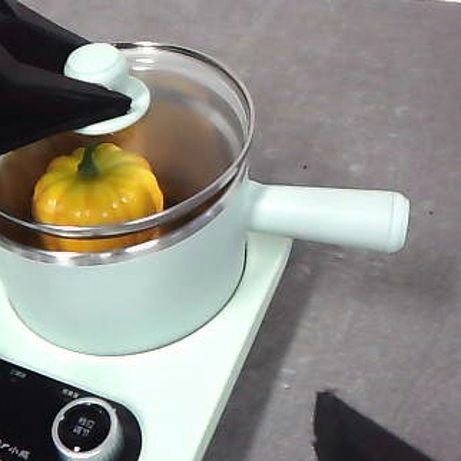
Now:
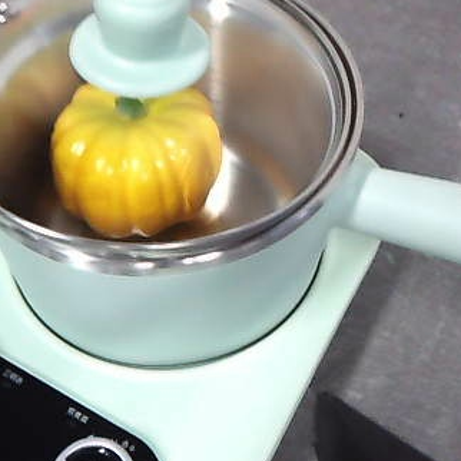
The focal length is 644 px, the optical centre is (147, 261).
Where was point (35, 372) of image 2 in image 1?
[35, 369]
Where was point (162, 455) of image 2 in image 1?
[137, 413]
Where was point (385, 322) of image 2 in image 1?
[308, 317]
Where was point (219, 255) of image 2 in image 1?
[155, 243]
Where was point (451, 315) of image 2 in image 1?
[358, 305]
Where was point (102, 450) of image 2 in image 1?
[90, 404]
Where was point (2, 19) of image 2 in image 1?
out of view
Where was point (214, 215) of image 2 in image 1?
hidden
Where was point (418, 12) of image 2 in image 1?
[311, 91]
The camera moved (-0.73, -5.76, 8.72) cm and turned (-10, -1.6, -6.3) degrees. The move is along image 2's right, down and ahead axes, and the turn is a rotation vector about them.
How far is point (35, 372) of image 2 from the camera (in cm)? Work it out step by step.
In image 1: (35, 369)
Lens distortion: small
Without the rotation = (35, 369) rotated by (10, 1.6, 6.3) degrees = (50, 244)
Disparity in y = 244 - 372 = -128 px
Pixels from centre = 244 - 261 = -17 px
Depth = (focal length · move down - pixels from centre · move ahead) / disparity = (644 · (-5.76) - (-17) · 8.72) / (-128) = (-3709.44 - (-148.24)) / (-128) = -3561.2 / (-128) = 27.8 cm
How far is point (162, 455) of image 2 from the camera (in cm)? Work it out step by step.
In image 1: (137, 413)
Lens distortion: small
Without the rotation = (137, 413) rotated by (10, 1.6, 6.3) degrees = (145, 297)
Disparity in y = 297 - 455 = -158 px
Pixels from centre = 297 - 261 = 36 px
Depth = (focal length · move down - pixels from centre · move ahead) / disparity = (644 · (-5.76) - 36 · 8.72) / (-158) = (-3709.44 - 313.92) / (-158) = -4023.36 / (-158) = 25.5 cm
